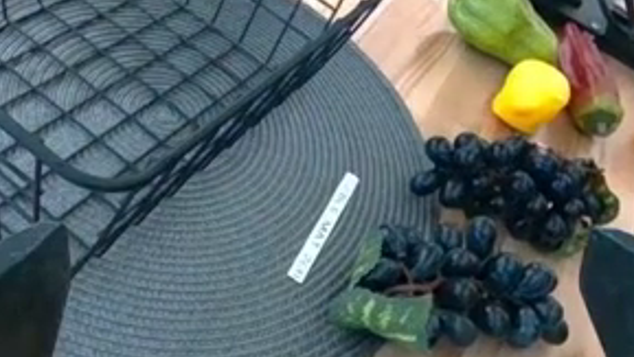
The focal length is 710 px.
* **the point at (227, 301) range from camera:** 366 millimeters
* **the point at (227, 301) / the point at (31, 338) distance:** 278 millimeters
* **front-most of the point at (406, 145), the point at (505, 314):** the point at (505, 314)
